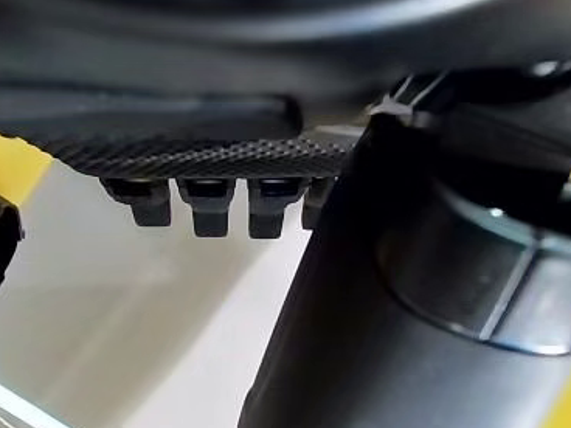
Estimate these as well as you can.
Prompt: Please tell me the depth of the point at [334, 410] as seen from the camera. Answer in centimeters. No need to be exact.
Response: About 6 centimeters

Prompt: From this vantage point, how far off is the point at [250, 33]? Answer in centimeters. No need to be exact.
Response: About 5 centimeters

Prompt: depth from camera for the point at [523, 388]
Answer in centimeters. No need to be exact.
Response: About 6 centimeters

Prompt: How far from the point at [278, 385] is the point at [334, 410]? Answer in centimeters. No need to be exact.
Response: About 1 centimeter

Prompt: How far does the point at [278, 385] lie from the point of view of this shot? Answer in centimeters. No need to be exact.
Response: About 7 centimeters

Prompt: What distance separates the point at [109, 8] from the camera? Answer in centimeters. No need to be exact.
Response: About 5 centimeters

Prompt: Range to the point at [407, 303]? Answer in centimeters. No need to be exact.
Response: About 5 centimeters

Prompt: Has the point at [10, 132] got more than 4 centimeters of space between it and the camera? (Y/N)
Response: Y

